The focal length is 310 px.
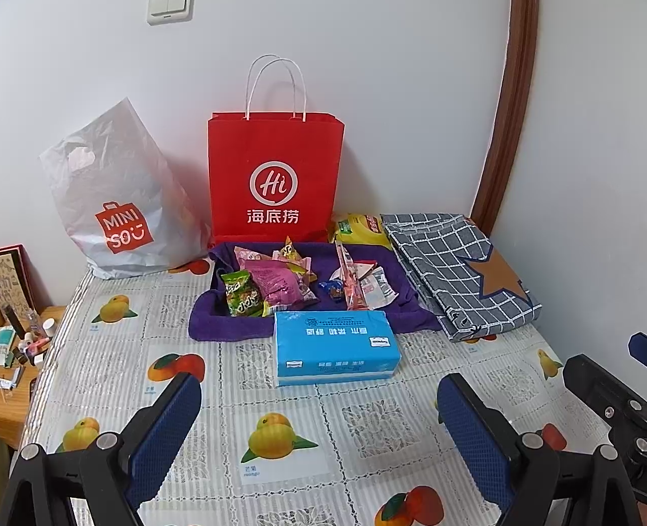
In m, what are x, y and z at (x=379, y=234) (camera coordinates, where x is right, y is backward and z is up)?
(0.121, -0.664, 0.062)

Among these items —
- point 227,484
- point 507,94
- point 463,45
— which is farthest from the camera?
point 507,94

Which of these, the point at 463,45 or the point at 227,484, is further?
the point at 463,45

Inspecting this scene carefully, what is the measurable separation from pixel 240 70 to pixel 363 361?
1.815ft

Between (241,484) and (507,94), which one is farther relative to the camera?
(507,94)

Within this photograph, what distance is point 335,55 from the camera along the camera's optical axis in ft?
1.73

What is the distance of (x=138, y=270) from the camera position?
507mm

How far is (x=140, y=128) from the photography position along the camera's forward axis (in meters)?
0.40

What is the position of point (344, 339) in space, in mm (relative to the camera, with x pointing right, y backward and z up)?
(27, -373, -94)

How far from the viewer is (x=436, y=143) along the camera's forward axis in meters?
0.68

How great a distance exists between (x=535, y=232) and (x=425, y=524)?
2.249 ft

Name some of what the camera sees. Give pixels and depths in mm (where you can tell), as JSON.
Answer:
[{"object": "cluttered nightstand", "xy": [6, 368]}, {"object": "purple cloth", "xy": [219, 326], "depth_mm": 409}, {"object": "blue tissue pack", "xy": [334, 353], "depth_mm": 356}, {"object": "fruit-print tablecloth", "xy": [293, 443], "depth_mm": 304}, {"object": "yellow snack bag", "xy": [357, 229], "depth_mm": 654}, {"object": "red paper bag", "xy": [276, 176], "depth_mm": 524}]

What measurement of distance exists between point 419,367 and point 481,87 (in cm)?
68.2

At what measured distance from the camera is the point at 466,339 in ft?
1.52

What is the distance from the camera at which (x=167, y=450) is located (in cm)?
7.3

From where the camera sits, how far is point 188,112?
52.0cm

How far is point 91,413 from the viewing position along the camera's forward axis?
278 mm

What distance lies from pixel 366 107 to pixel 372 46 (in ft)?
0.47
